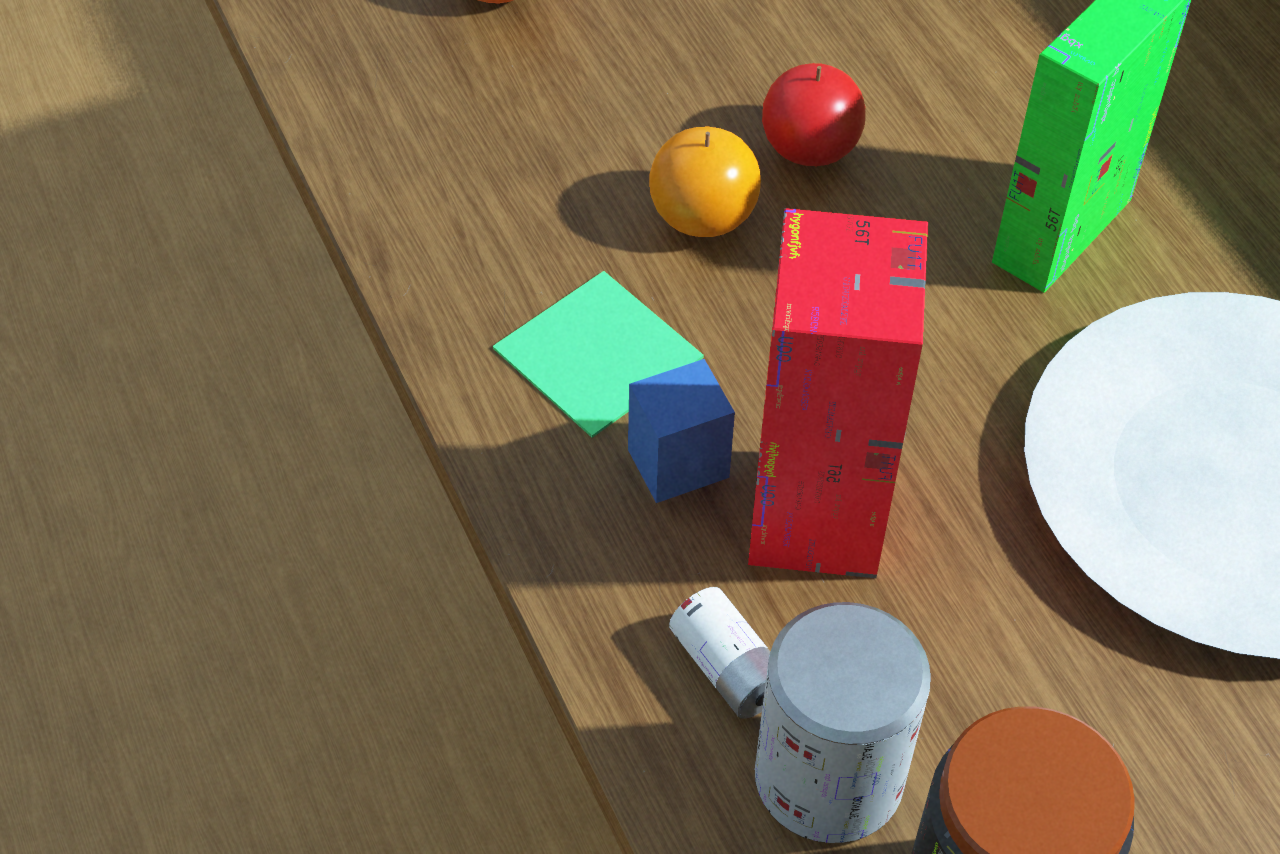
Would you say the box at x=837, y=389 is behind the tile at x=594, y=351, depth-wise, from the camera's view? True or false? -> False
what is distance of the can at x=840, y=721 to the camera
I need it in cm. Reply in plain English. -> In camera coordinates, the can at x=840, y=721 has a depth of 91 centimetres.
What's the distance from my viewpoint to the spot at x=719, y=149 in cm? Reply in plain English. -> In camera coordinates, the spot at x=719, y=149 has a depth of 119 centimetres.
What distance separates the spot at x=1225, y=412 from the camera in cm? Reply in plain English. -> The z-distance from the camera to the spot at x=1225, y=412 is 115 centimetres.
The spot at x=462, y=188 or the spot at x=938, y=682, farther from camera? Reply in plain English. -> Ranking the spot at x=462, y=188 and the spot at x=938, y=682 by depth, the farther comes out as the spot at x=462, y=188.
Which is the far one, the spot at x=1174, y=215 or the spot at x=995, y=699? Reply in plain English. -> Between the spot at x=1174, y=215 and the spot at x=995, y=699, the one lying at greater depth is the spot at x=1174, y=215.
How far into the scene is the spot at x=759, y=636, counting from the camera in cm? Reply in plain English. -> From the lens, the spot at x=759, y=636 is about 107 centimetres away.
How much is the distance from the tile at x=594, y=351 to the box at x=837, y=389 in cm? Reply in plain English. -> A string stretched from the tile at x=594, y=351 to the box at x=837, y=389 would measure 24 centimetres.
